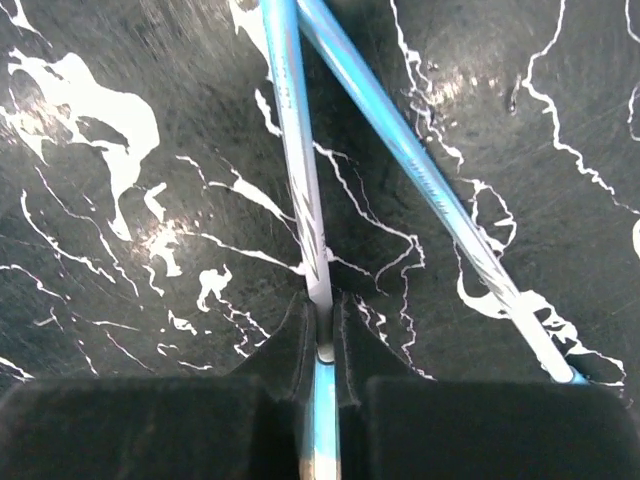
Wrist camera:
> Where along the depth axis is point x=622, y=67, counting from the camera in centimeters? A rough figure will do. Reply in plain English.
Along the camera's viewing axis, point x=622, y=67 is 10cm out.
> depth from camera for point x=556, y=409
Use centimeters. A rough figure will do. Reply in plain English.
From the viewpoint of this photo, point x=556, y=409 is 3cm away.
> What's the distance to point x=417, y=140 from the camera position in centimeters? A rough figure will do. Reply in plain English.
In camera coordinates, point x=417, y=140 has a depth of 12cm.
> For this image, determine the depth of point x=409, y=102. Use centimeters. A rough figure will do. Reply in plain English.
The estimated depth of point x=409, y=102 from the camera is 11cm.
